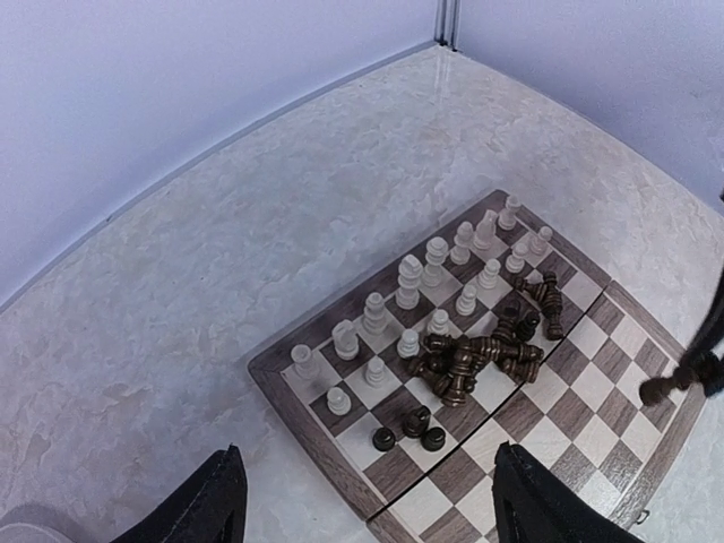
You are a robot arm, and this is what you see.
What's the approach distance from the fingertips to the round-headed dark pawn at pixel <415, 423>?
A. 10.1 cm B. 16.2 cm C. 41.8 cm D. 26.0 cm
A.
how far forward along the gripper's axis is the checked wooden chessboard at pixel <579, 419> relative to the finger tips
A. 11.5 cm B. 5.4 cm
A.
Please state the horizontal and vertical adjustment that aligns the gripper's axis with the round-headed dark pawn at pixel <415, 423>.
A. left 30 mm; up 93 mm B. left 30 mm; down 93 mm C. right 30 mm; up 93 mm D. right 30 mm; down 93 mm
D.
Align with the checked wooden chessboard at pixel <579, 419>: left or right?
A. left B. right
B.
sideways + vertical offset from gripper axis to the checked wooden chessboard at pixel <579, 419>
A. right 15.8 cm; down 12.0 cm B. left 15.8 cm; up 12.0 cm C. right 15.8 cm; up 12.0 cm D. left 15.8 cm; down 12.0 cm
A.
